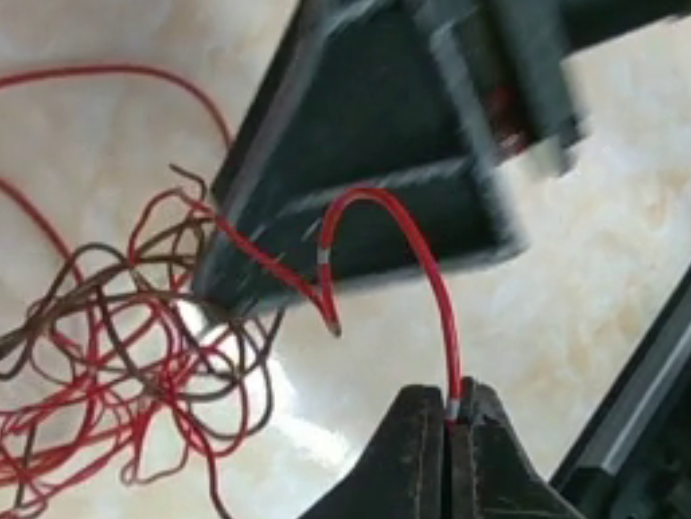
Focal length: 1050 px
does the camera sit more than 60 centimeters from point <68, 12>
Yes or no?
no
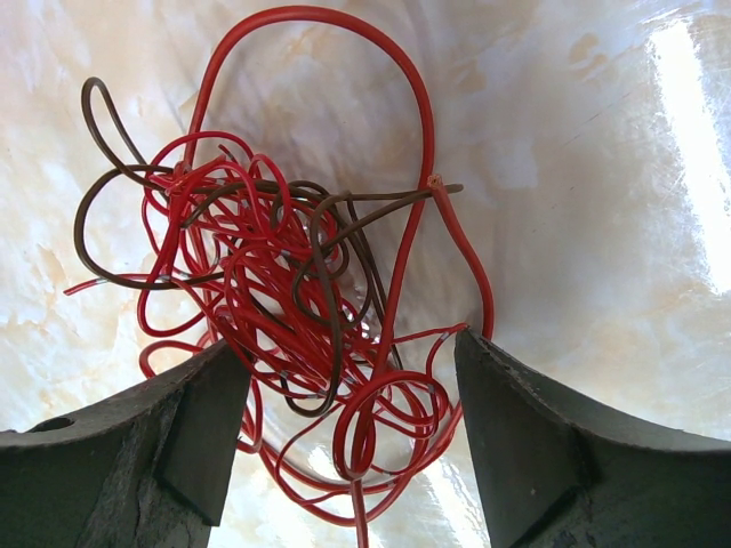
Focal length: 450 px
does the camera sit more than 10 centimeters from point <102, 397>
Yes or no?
yes
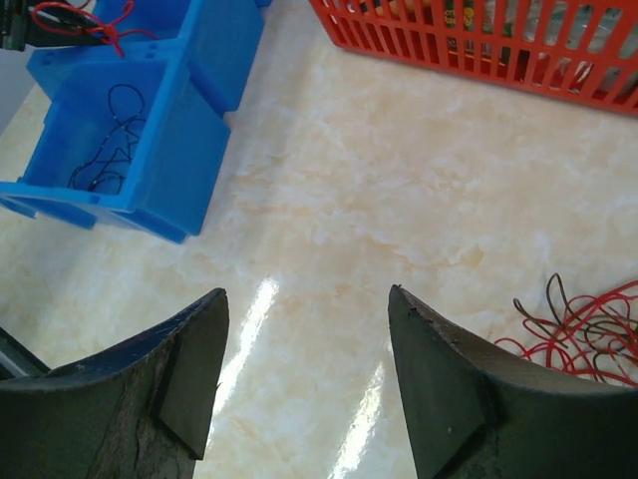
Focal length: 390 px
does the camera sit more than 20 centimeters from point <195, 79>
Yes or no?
yes
